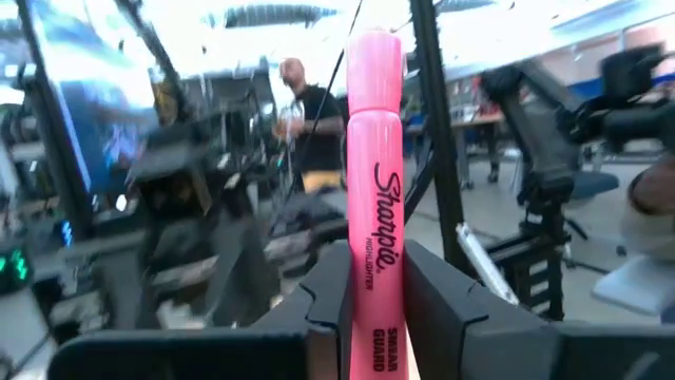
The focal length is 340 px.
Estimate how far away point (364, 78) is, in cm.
9.6
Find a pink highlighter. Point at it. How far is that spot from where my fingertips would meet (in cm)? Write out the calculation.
Where the fingertips would meet: pixel (371, 253), depth ≈ 11.0 cm
Pink highlighter: pixel (375, 181), depth ≈ 9.4 cm
Forward = object depth − fingertip depth = 9.4 − 11.0 = -1.6 cm
Right of the fingertips ≈ 0.0 cm
Down from the fingertips ≈ -2.2 cm
Total distance = √(forward² + right² + down²) = √((-1.6)² + 0.0² + (-2.2)²) = 2.7 cm
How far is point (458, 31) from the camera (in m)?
4.240
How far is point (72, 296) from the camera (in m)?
0.217
